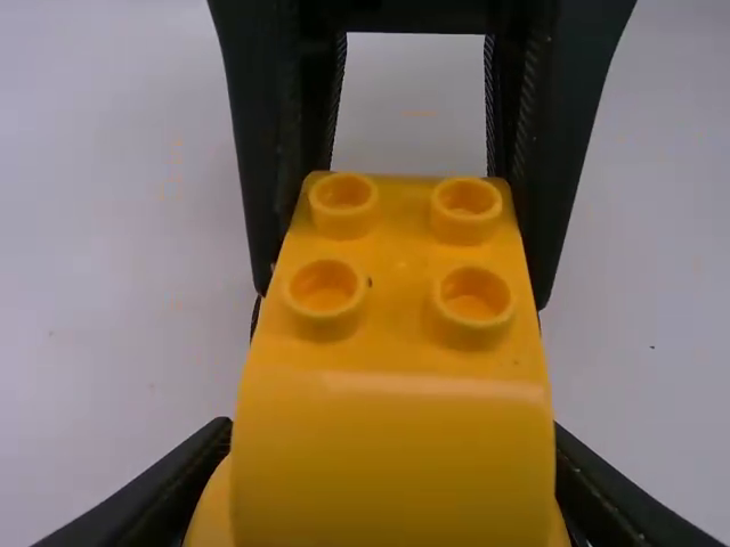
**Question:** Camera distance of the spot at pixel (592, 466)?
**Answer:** From the viewpoint of this photo, the spot at pixel (592, 466) is 2.7 inches away.

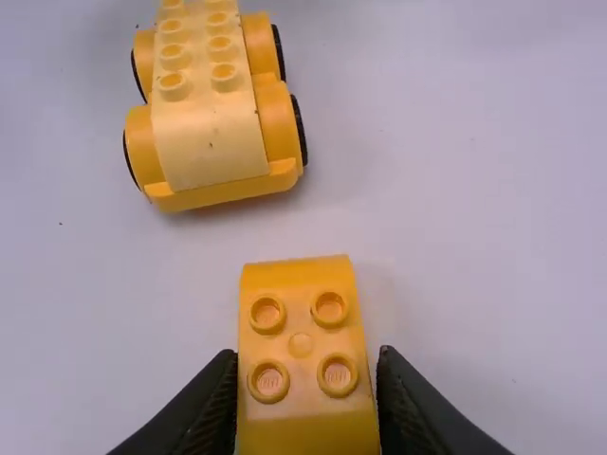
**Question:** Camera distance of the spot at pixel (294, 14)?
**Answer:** From the viewpoint of this photo, the spot at pixel (294, 14) is 8.2 inches away.

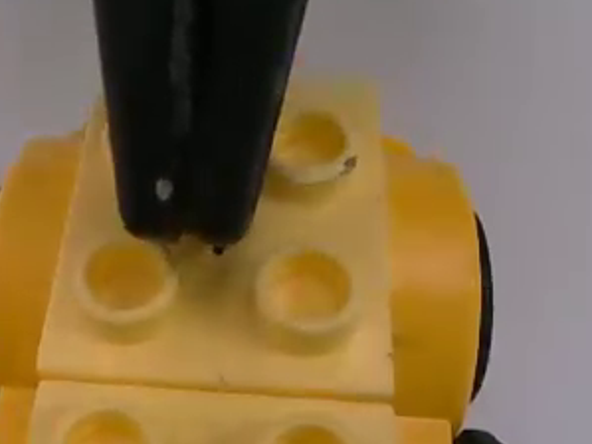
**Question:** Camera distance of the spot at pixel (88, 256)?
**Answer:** From the viewpoint of this photo, the spot at pixel (88, 256) is 2.8 inches away.

